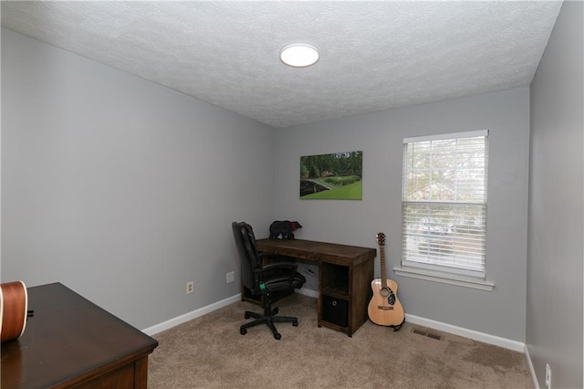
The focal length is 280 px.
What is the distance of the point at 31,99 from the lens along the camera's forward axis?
187 cm

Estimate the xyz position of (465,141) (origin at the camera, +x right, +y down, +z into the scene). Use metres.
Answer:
(1.67, -0.51, 2.70)

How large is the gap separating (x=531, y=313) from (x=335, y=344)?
1553 millimetres

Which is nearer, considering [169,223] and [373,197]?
[169,223]

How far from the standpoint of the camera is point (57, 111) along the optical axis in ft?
6.52

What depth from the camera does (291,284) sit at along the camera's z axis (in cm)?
270

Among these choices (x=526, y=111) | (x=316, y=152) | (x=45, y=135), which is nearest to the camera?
(x=45, y=135)

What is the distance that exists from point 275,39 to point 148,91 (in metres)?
1.40

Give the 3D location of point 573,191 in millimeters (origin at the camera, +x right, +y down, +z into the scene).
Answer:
(1230, -14, 1228)

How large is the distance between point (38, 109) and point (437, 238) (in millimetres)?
3472

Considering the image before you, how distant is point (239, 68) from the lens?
2.21 meters

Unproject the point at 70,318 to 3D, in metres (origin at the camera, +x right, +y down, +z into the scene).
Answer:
(-0.87, 0.49, 1.11)

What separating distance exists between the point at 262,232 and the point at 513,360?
280 centimetres

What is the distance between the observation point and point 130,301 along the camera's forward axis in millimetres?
2424

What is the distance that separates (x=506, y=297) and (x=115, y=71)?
3857mm

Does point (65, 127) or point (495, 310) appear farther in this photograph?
point (495, 310)

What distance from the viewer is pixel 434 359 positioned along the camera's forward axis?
2273 mm

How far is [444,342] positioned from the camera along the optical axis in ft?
8.30

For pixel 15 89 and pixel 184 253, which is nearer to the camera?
pixel 15 89

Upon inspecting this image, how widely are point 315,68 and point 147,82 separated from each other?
151 centimetres

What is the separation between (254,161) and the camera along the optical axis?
368 centimetres

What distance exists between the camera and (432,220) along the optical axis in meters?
2.87

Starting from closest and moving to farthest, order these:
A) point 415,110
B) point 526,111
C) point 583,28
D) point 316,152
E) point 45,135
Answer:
point 583,28
point 45,135
point 526,111
point 415,110
point 316,152
